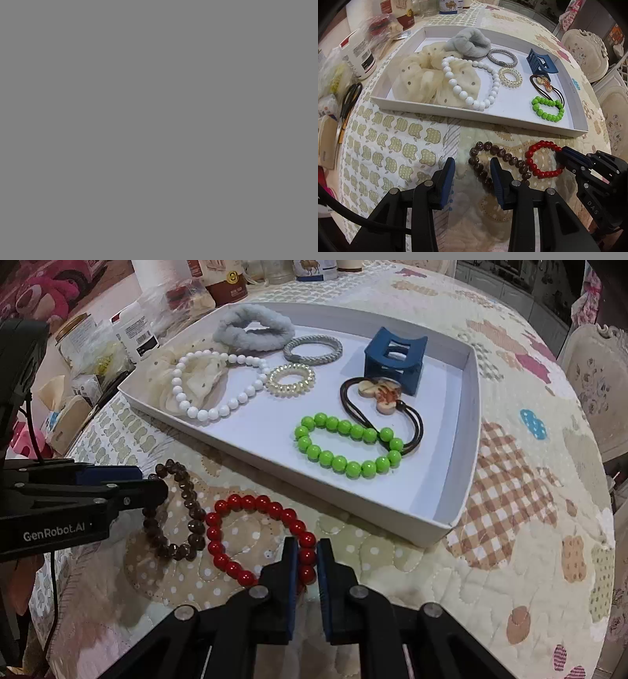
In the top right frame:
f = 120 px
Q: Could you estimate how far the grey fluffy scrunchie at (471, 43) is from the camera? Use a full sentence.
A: In this image, the depth of the grey fluffy scrunchie at (471, 43) is roughly 139 mm.
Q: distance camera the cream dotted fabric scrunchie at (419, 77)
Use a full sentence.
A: The camera sees the cream dotted fabric scrunchie at (419, 77) at a depth of 119 mm.
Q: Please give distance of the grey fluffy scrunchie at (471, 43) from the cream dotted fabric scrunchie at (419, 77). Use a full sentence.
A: As the crow flies, the grey fluffy scrunchie at (471, 43) to the cream dotted fabric scrunchie at (419, 77) is 90 mm.
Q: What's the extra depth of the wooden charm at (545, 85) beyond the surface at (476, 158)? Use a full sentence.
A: Subtracting the depth of the surface at (476, 158) from that of the wooden charm at (545, 85) gives 57 mm.
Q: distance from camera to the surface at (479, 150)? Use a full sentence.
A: From the lens, the surface at (479, 150) is about 132 mm away.
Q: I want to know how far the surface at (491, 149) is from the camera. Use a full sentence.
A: In camera coordinates, the surface at (491, 149) has a depth of 133 mm.
